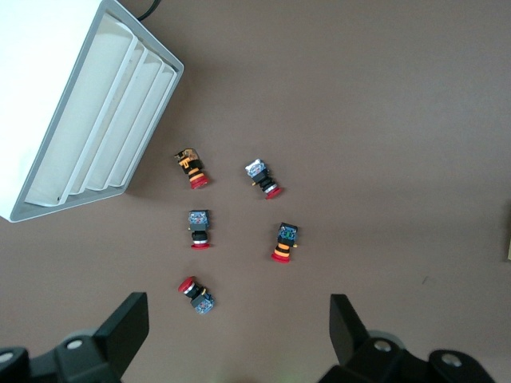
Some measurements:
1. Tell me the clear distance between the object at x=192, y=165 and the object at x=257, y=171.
78 mm
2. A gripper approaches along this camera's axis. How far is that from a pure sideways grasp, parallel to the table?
82 deg
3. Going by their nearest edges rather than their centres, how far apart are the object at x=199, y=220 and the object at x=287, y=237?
131 mm
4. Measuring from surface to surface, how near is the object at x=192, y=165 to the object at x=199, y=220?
43 mm
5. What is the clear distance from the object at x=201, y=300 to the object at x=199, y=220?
65 mm
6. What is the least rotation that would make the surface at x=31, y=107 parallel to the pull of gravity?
88 deg
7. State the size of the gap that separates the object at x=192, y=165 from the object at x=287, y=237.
168 mm
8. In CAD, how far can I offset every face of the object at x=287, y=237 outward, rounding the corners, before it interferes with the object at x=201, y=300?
158 mm
